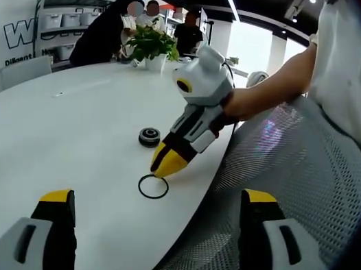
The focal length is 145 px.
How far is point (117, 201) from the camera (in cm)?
17.0
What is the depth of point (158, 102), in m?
0.47
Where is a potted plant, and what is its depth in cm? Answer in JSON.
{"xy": [152, 42], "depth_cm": 78.9}
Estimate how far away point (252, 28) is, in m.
3.67
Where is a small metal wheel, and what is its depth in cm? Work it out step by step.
Location: (149, 136)
Endpoints: (139, 137), (160, 137)
Apparent span = 160 − 139 = 21 px
Real span ≈ 4.0 cm
Distance = focal length × real span / apparent span = 145 × 4.0 / 21 = 27.6 cm
